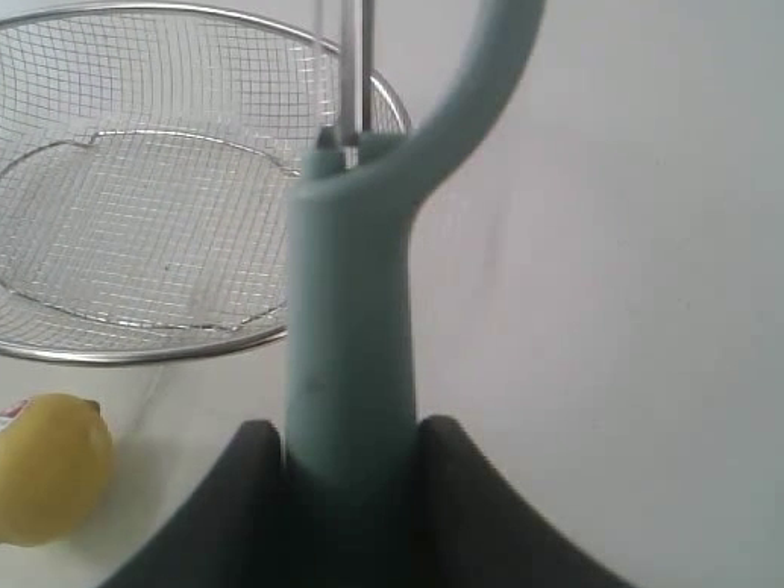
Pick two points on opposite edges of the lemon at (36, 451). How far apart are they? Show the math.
True size ≈ 6.0 cm
Endpoints: (36, 397), (36, 544)
Size in pixels = 544 - 397 = 147 px
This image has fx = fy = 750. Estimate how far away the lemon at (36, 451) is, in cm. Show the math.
Depth = focal length * true size / size in pixels = 750 * 6.0 / 147 = 30.6 cm
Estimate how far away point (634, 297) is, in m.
0.37
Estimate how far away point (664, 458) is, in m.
0.33
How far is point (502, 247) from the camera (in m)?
0.39
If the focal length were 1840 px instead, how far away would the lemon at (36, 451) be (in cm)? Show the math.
Depth = focal length * true size / size in pixels = 1840 * 6.0 / 147 = 75.1 cm
